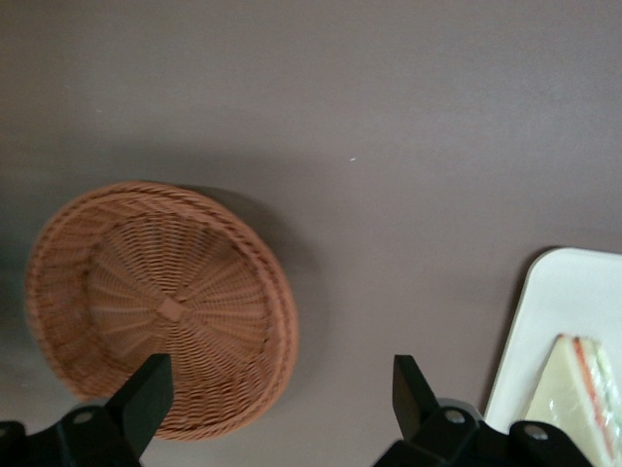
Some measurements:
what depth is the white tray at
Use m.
approx. 0.388m
